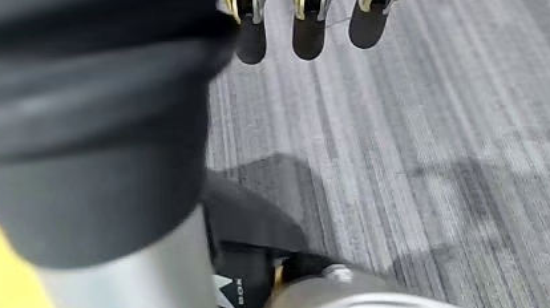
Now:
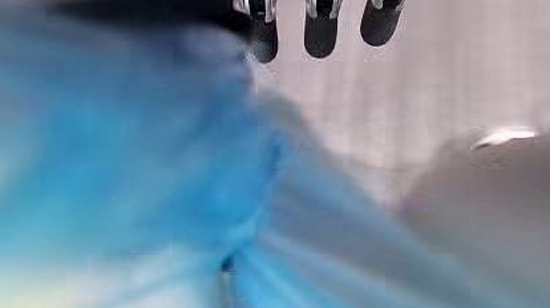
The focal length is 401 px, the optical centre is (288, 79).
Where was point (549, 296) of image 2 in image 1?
out of view
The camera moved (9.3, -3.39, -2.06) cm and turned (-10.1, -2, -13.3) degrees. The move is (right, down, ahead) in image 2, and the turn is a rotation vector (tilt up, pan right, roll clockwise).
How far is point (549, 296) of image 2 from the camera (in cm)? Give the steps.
In image 1: out of view, so can't triangulate
Estimated depth ≈ 14.5 cm
